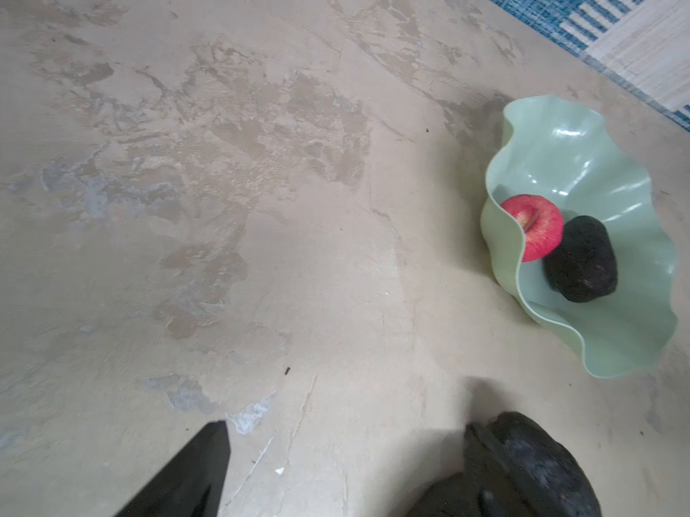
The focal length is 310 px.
Viewed in portrait after an anticlockwise quarter-turn, does the red apple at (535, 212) lie toward the bottom or top? -> top
In a left-right flipped copy of this image, is the red apple to the right or left of the gripper? -> left
